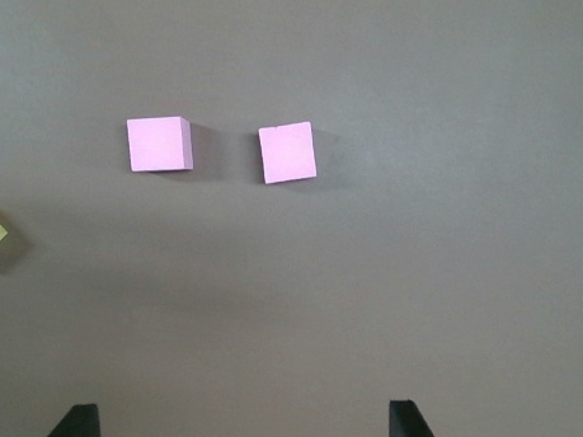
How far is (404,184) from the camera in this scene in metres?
0.625

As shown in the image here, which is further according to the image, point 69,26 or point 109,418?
point 109,418

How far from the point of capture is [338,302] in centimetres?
64.0

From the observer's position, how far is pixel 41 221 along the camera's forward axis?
626 mm

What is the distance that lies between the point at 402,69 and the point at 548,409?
48.8 centimetres

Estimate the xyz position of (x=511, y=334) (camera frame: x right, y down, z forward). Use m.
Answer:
(0.287, 0.152, 0.644)

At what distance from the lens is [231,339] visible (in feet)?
2.112

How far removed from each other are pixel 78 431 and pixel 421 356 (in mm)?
579

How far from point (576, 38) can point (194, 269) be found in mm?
552

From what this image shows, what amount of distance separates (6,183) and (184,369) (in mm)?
333

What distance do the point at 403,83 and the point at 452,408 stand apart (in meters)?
0.430

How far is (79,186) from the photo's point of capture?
0.622m

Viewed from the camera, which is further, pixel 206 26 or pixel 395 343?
pixel 395 343

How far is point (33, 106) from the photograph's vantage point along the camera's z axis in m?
0.611

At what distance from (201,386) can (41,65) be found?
0.461m

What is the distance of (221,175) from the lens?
2.043 feet

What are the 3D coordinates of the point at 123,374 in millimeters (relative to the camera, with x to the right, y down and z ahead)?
(-225, 209, 647)

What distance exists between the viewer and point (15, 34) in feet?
1.977

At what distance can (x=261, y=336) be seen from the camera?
0.644m

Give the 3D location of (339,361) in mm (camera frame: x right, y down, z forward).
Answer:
(64, 189, 648)
